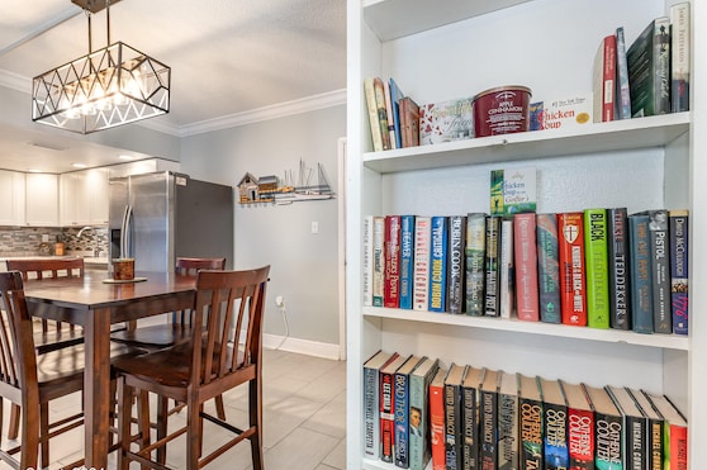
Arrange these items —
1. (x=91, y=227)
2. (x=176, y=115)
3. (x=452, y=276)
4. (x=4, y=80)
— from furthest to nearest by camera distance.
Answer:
(x=91, y=227)
(x=176, y=115)
(x=4, y=80)
(x=452, y=276)

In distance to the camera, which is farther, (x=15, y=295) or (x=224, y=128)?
(x=224, y=128)

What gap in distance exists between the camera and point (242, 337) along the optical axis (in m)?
3.67

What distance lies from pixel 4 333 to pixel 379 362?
4.20 ft

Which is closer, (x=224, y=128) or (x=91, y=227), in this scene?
(x=224, y=128)

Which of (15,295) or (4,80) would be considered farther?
(4,80)

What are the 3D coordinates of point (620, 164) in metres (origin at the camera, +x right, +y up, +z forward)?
(0.64, 0.17, 0.92)

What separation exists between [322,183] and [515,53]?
2.39m

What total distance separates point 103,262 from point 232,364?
3.43 metres

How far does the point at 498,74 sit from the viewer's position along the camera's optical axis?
1041 millimetres

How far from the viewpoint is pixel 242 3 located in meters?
1.97

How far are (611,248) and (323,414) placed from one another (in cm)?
194

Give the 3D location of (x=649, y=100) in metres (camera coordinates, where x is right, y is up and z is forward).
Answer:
(0.58, 0.27, 0.75)

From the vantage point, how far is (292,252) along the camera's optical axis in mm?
3475

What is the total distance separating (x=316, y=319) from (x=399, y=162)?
258 cm

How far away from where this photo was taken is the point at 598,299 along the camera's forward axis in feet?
2.55

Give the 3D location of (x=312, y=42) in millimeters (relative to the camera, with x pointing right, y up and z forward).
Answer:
(-282, 1295, 2420)

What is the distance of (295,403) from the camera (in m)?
2.38

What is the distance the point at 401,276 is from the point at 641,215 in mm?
508

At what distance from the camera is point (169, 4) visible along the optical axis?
194cm

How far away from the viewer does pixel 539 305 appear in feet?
2.71

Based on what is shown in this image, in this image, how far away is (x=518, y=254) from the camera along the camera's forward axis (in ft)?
2.76

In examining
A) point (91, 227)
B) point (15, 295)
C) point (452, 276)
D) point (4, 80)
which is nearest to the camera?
point (452, 276)
